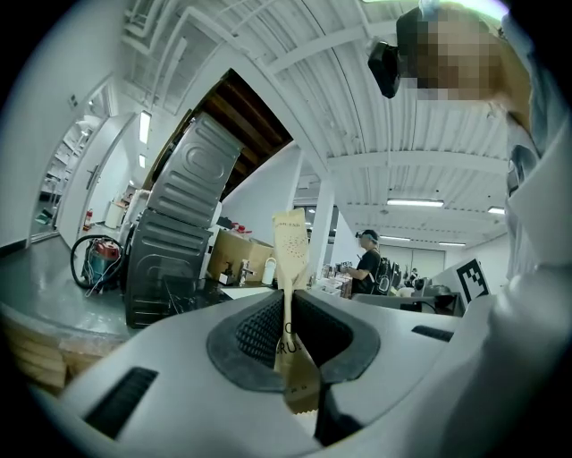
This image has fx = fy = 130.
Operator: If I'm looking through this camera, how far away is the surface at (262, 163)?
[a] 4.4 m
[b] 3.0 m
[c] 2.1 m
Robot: c
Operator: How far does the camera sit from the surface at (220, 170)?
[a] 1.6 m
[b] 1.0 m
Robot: b
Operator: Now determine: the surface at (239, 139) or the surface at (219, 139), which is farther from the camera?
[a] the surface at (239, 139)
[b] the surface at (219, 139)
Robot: a
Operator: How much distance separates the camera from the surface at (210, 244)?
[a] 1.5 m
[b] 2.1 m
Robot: a
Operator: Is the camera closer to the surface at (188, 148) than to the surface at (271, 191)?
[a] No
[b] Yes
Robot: b
